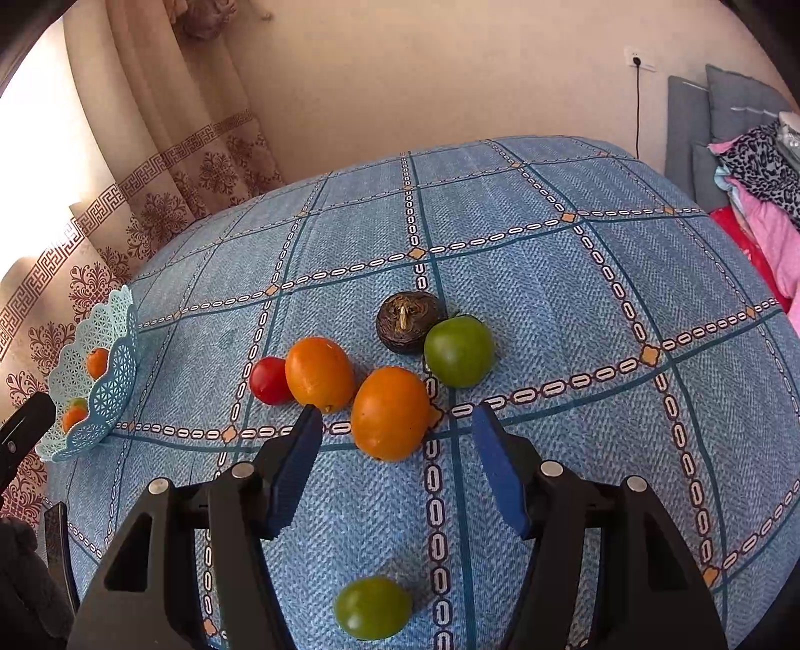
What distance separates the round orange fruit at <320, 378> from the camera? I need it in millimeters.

Approx. 147 mm

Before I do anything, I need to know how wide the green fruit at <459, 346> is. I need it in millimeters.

Approx. 33 mm

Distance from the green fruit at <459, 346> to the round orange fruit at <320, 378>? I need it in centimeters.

Approx. 6.9 cm

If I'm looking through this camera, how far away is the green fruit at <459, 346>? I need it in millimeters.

Approx. 140 mm

